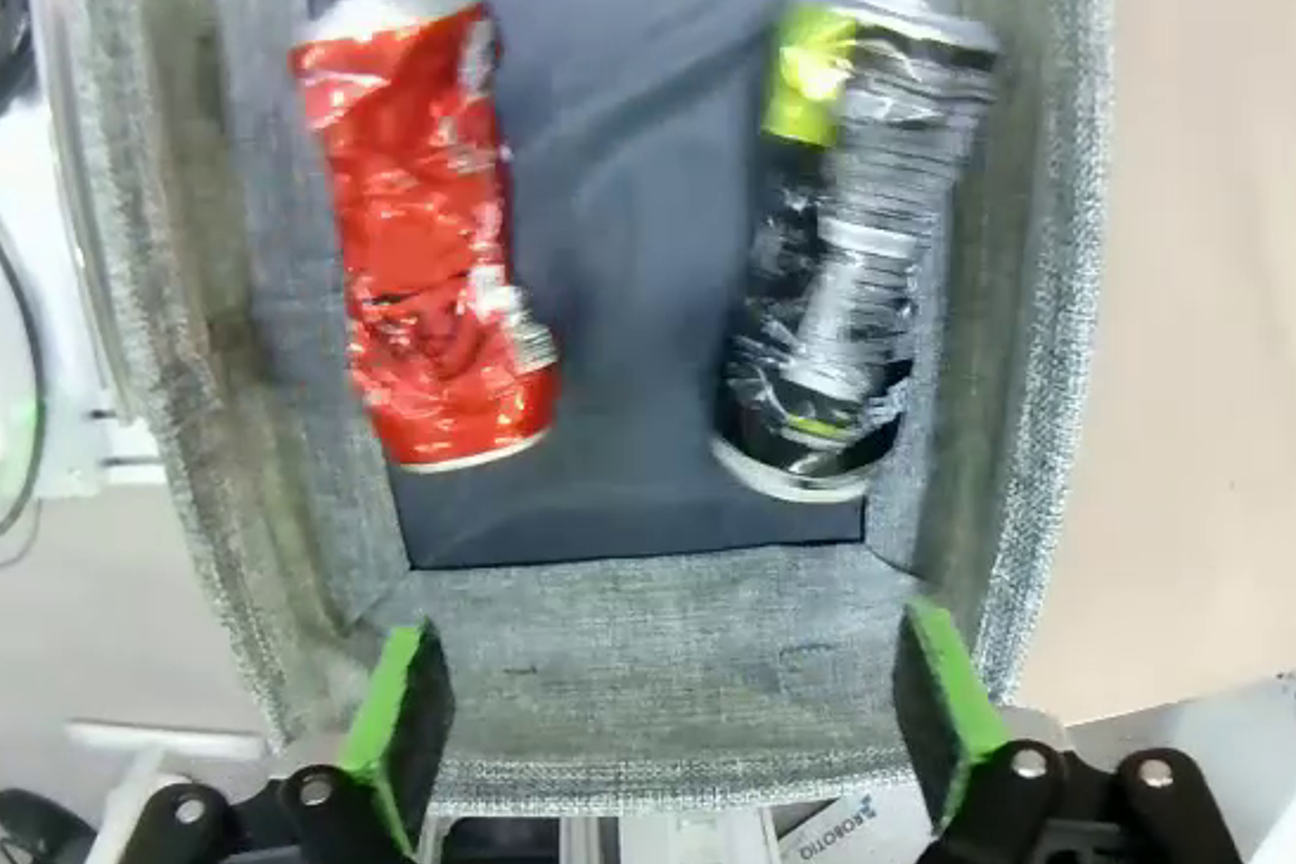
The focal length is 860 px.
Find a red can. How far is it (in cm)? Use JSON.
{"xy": [448, 353], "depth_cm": 20.4}
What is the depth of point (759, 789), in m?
0.240
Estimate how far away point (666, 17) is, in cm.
21.9
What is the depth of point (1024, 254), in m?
0.198
